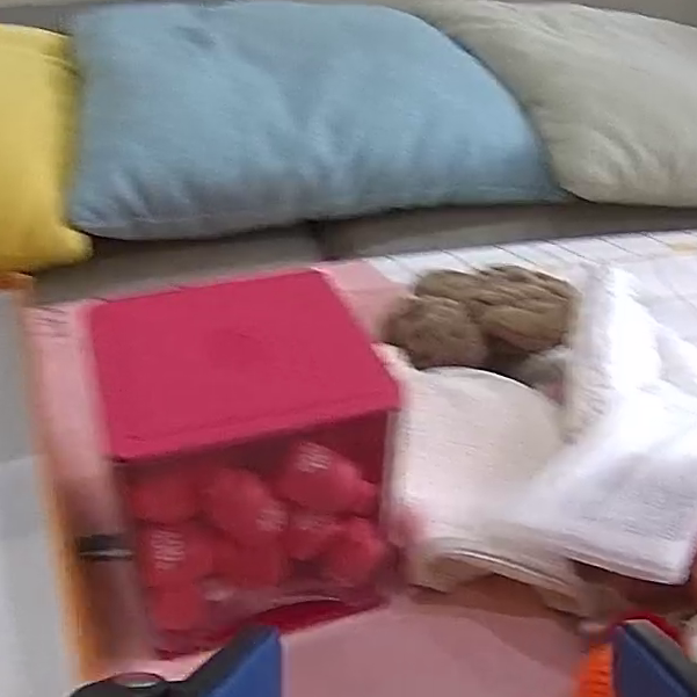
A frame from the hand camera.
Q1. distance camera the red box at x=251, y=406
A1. Roughly 31.7cm from the viewpoint.

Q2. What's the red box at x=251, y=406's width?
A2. It measures about 10.9cm.

